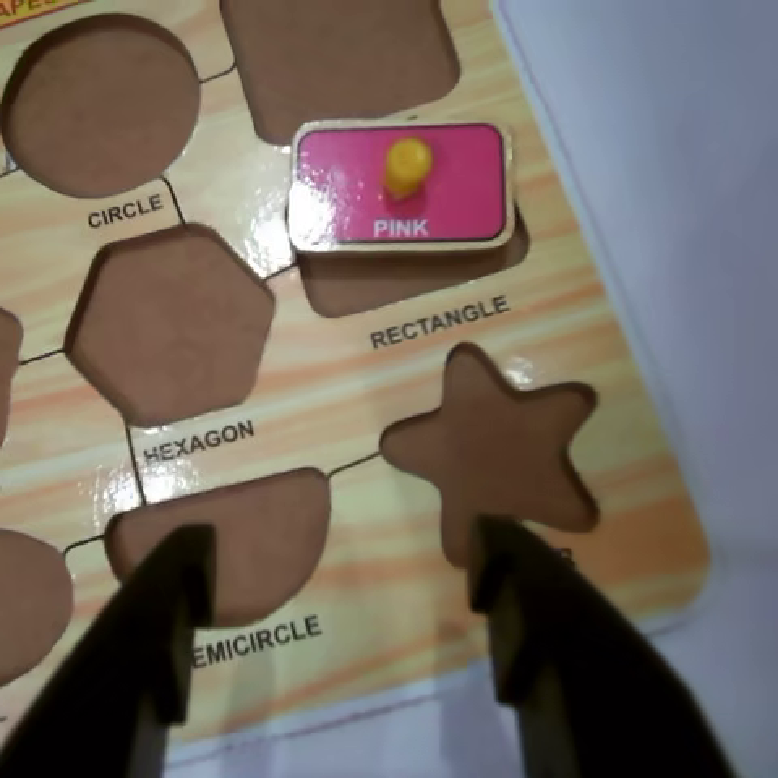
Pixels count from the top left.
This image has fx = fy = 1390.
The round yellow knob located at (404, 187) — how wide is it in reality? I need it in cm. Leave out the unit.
1.4

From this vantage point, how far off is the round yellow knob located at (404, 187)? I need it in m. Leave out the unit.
0.432

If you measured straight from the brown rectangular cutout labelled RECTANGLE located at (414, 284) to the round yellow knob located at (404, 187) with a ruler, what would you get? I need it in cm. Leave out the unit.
3.1

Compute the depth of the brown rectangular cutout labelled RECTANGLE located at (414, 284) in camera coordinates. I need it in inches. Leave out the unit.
17.3

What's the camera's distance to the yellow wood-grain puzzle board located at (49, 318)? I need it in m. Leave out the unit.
0.458

